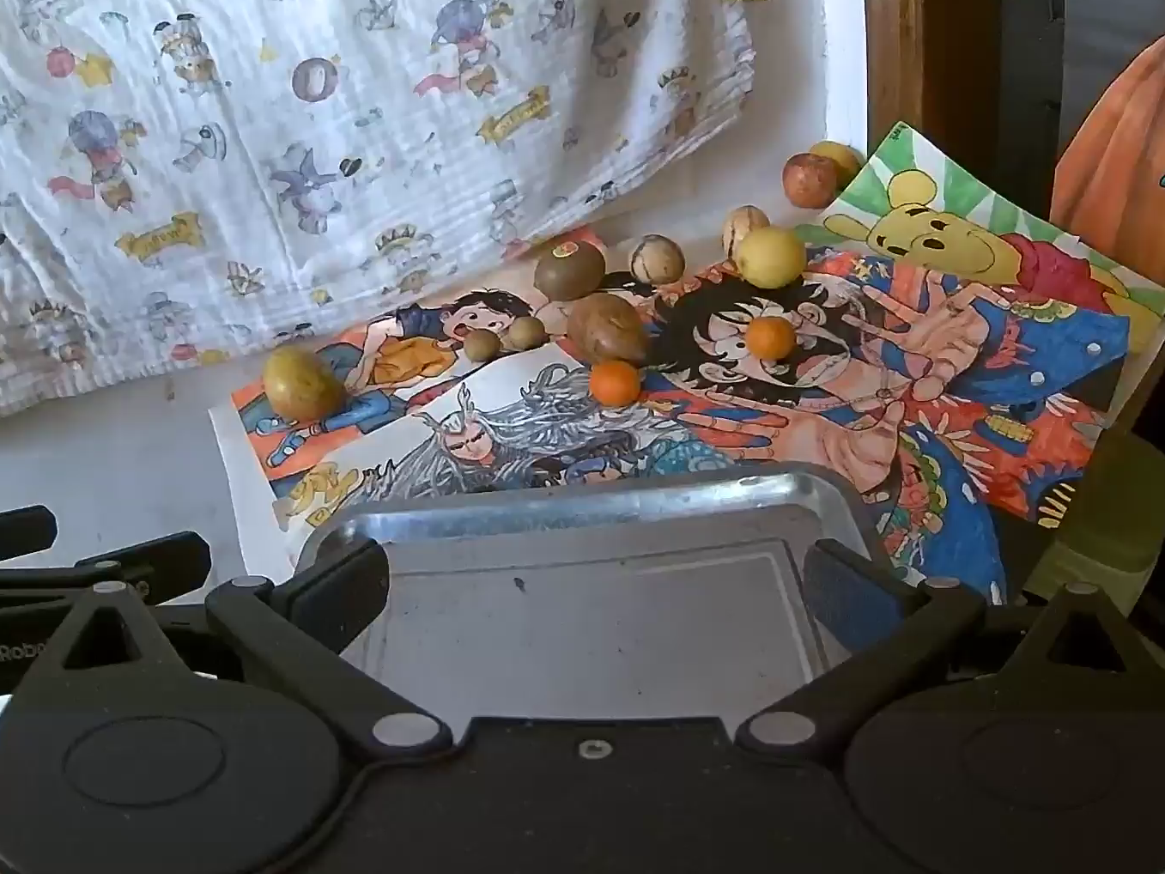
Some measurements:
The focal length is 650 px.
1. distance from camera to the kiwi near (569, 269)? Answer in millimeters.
547 mm
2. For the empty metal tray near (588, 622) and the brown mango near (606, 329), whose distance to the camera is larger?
the brown mango
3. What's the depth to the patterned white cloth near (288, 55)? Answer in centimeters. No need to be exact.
39 cm
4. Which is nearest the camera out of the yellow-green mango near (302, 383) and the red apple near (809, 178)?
the yellow-green mango
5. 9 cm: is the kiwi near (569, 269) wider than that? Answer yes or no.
no
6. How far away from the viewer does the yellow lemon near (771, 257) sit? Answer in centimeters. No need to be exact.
52 cm
